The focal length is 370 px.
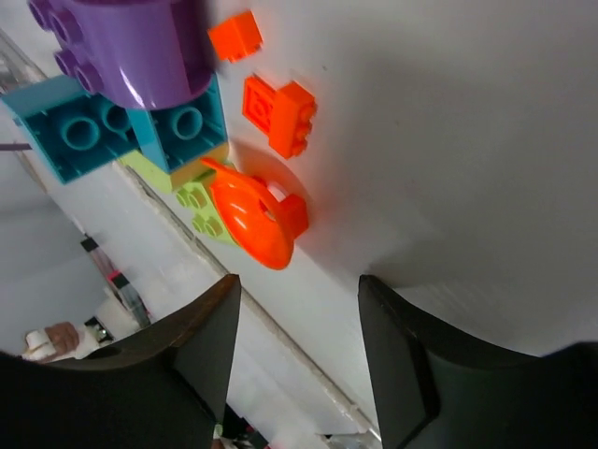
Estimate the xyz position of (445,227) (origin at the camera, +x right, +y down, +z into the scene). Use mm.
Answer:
(39, 0, 104)

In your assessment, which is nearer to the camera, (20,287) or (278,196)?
(278,196)

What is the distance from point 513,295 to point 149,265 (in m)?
0.438

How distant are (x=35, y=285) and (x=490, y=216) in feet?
4.639

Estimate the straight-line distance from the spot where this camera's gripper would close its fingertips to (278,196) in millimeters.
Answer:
38

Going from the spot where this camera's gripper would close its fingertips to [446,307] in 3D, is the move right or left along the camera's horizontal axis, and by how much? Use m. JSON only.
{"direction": "right", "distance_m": 0.050}

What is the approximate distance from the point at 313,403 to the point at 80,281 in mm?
1245

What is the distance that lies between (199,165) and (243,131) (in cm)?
2.6

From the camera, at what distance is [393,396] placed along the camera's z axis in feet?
0.304

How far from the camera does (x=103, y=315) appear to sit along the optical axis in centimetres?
101.3

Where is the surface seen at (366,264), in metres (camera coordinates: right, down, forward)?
(0.023, 0.013, 0.141)

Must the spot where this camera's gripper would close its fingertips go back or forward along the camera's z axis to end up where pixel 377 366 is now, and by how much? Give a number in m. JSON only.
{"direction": "back", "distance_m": 0.037}

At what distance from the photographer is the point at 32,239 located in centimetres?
109.5

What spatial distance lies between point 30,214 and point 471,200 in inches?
50.39

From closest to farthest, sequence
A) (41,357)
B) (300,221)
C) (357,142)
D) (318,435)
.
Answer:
(357,142) < (300,221) < (318,435) < (41,357)

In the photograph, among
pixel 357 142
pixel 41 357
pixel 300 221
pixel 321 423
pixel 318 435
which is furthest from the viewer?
pixel 41 357

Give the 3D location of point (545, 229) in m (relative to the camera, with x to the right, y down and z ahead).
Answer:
(0.055, 0.000, 0.083)

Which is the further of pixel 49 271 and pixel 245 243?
pixel 49 271

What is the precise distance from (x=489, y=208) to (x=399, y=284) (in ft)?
0.171

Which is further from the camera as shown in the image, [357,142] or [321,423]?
[321,423]

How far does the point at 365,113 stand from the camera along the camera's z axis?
0.101 metres

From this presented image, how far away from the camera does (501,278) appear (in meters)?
0.100

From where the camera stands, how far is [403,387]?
8.4cm

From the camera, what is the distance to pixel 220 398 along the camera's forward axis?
0.109 metres

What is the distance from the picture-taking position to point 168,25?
10.8cm

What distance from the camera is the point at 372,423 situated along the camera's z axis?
0.800 feet

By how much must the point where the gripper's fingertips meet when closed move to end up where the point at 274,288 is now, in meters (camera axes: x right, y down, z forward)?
(-0.016, 0.015, 0.075)
